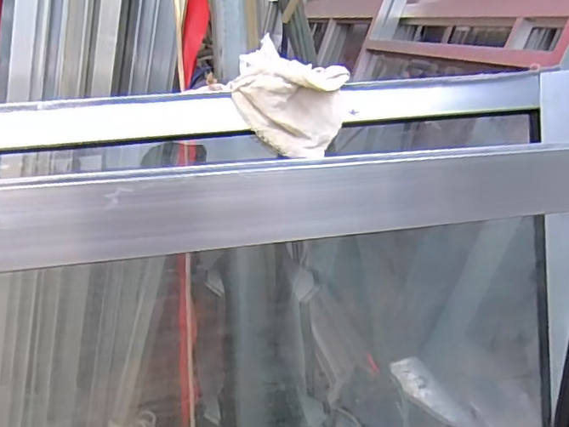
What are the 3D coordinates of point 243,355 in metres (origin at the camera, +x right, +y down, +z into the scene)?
(-0.059, 0.206, 0.758)

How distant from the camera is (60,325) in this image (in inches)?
31.84

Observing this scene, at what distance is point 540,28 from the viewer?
127.3 centimetres

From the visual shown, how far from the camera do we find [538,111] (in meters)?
0.649

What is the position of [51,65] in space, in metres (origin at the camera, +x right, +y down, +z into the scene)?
(-0.302, -0.191, 0.678)

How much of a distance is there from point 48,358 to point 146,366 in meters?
0.167

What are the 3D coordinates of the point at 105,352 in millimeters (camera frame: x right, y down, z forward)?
(-296, 229, 861)

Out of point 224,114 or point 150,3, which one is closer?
point 224,114

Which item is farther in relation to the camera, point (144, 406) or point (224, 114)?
point (144, 406)

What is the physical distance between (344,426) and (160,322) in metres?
0.345

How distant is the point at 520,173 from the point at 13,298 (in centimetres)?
69.5

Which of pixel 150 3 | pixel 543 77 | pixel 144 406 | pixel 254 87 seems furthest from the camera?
pixel 144 406

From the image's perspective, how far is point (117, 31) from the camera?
2.314ft

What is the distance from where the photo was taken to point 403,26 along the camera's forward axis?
6.439 feet

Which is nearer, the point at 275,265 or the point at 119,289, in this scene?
the point at 275,265

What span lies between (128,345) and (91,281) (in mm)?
138

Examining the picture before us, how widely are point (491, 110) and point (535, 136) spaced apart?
0.235ft

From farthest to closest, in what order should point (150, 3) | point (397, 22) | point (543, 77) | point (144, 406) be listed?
point (397, 22)
point (144, 406)
point (150, 3)
point (543, 77)

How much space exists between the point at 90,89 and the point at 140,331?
15.84 inches

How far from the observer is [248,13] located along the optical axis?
0.627m

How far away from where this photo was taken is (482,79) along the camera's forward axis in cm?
63.1

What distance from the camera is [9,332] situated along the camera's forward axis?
77.9 cm

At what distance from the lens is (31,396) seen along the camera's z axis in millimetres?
804
